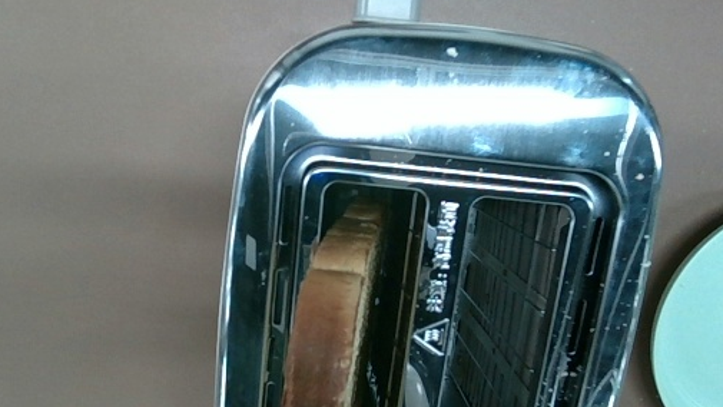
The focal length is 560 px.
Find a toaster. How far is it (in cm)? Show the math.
Pixel: (269, 240)
Edges: (226, 253), (639, 305)
Size in pixels = √((639 - 226)² + (305 - 253)²) = 416 px
Actual size ≈ 15.1 cm
Depth = focal length · actual size / size in pixels = 560 · 15.1 / 416 = 20.3 cm
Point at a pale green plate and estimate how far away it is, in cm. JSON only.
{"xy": [720, 361], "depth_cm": 39.1}
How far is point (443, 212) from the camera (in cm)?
19.2
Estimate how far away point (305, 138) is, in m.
0.187
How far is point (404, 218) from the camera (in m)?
0.200
